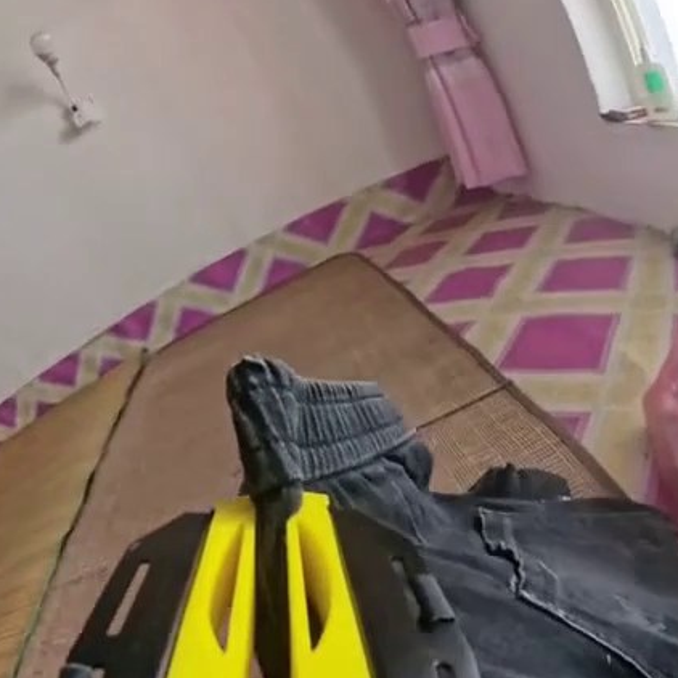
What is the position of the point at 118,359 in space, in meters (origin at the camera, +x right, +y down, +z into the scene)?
(-1.001, 0.047, 1.952)

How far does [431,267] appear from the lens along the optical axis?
54.84 inches

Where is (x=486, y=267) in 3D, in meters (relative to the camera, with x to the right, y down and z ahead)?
(0.397, -0.208, 1.249)

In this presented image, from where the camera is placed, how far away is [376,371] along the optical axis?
0.992 meters

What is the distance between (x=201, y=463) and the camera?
37.02 inches

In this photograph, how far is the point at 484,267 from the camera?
125.3 cm

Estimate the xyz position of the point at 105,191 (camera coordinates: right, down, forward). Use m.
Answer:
(-0.897, -0.645, 1.698)

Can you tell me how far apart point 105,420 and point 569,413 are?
1.426m

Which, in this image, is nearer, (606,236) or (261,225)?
(606,236)

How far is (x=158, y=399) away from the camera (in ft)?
4.563

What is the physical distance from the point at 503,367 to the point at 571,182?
2.828 ft

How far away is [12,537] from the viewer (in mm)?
1012

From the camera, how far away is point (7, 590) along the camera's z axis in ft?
2.590

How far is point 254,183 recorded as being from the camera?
5.881ft

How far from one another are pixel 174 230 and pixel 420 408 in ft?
4.586

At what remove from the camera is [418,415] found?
796 millimetres

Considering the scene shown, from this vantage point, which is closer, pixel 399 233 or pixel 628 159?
pixel 628 159

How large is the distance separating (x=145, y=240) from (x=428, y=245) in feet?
3.601

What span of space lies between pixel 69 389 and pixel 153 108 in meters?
1.314

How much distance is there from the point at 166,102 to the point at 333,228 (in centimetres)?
82.0

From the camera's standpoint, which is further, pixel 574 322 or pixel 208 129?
pixel 208 129
